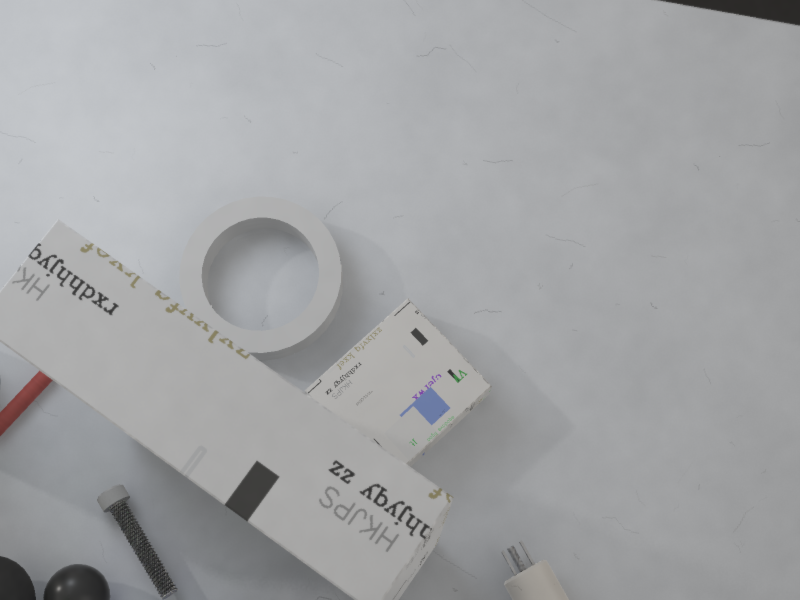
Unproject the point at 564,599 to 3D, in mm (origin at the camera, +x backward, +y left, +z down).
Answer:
(-773, -99, 180)

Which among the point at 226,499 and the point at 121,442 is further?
the point at 121,442

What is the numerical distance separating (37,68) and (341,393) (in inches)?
12.59

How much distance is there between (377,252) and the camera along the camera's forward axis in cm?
85.7

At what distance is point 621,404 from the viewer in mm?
830

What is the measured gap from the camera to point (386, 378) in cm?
80.4

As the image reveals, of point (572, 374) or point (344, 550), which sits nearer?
point (344, 550)

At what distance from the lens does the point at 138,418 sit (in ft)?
1.72

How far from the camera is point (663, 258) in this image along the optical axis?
0.85 metres

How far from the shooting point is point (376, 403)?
2.626 ft

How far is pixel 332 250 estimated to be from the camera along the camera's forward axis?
832mm

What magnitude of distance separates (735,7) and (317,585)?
138.4cm

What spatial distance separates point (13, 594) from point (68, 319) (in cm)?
29.3

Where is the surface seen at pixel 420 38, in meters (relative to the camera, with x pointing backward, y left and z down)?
(-0.894, -0.014, -0.182)

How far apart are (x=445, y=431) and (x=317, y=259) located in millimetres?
138

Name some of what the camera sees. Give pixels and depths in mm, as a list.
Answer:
- box (402,385): 803 mm
- bolt (136,538): 797 mm

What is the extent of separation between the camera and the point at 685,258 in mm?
854

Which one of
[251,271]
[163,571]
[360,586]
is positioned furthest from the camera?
[251,271]
